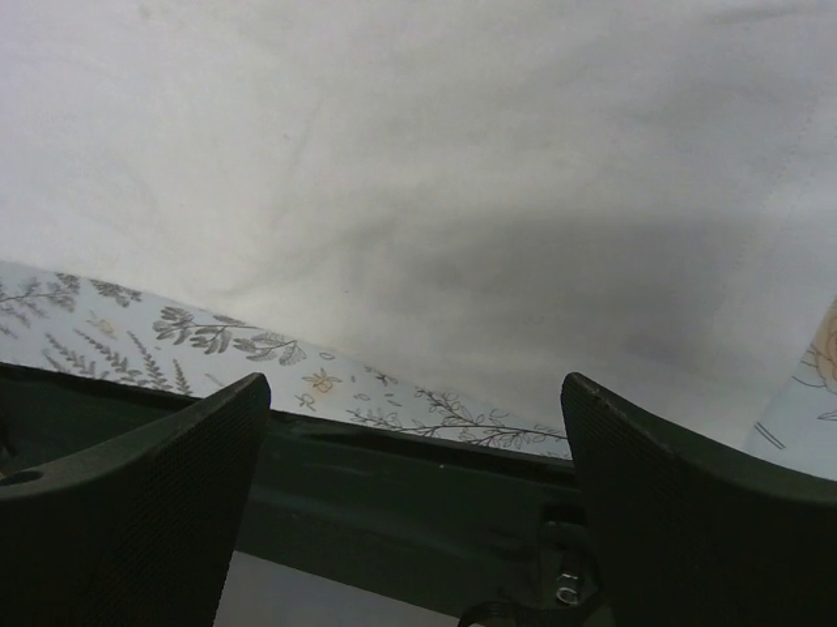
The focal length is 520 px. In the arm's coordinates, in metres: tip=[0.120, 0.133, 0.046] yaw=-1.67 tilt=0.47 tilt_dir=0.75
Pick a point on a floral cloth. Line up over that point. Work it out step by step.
Floral cloth: pixel (66, 323)
Going straight down, the gripper lands at: (455, 319)
Offset right in the picture ≈ -0.219 m
Offset up in the picture ≈ -0.053 m
Picture right, in the arm's axes = (cos(yaw), sin(yaw)) = (cos(-1.67), sin(-1.67)) = (-0.099, -0.995)
Picture up, in the arm's axes = (-sin(yaw), cos(yaw)) = (0.995, -0.099)
Move = offset right × picture right + offset up × picture up = -0.219 × (-0.099, -0.995) + (-0.053) × (0.995, -0.099) = (-0.031, 0.223) m
Goal = tip + move = (0.120, 0.133) + (-0.031, 0.223) = (0.089, 0.356) m
Length of the move = √((-0.031)² + 0.223²) = 0.225 m
Lined up before the move (within 0.02 m)? 0.225 ≥ 0.02, so no
